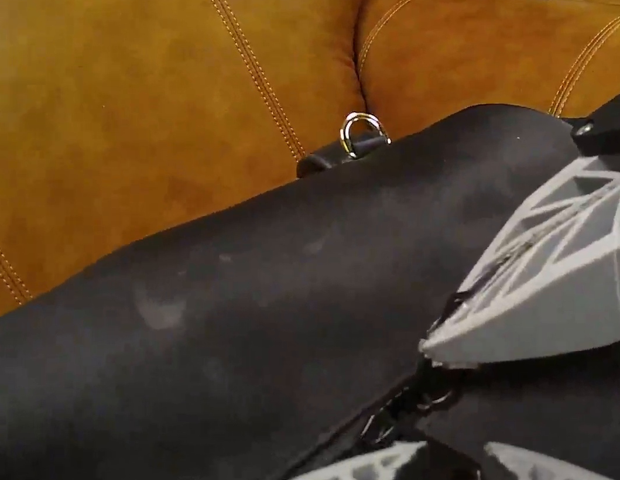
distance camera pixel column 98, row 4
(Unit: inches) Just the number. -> 21.0
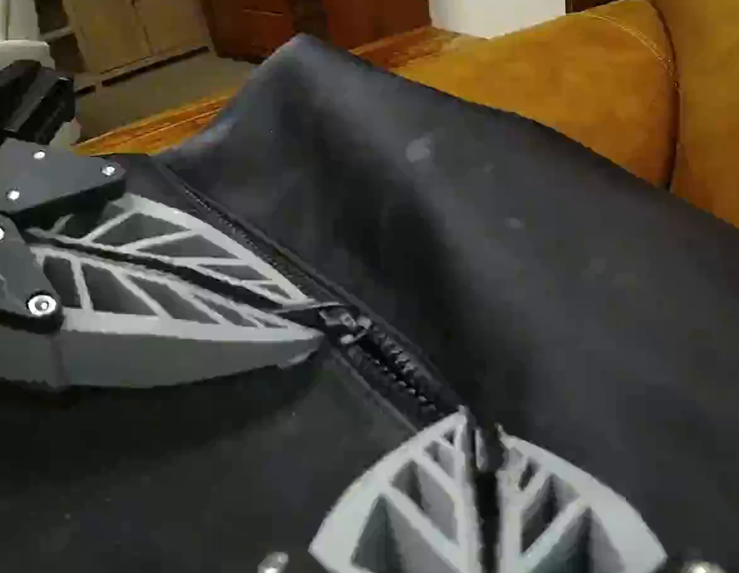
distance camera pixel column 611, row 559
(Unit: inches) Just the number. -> 2.9
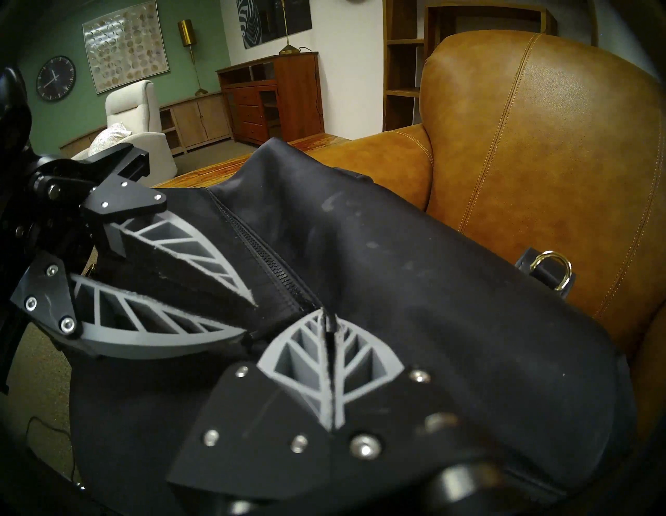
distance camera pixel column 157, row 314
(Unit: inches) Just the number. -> 3.7
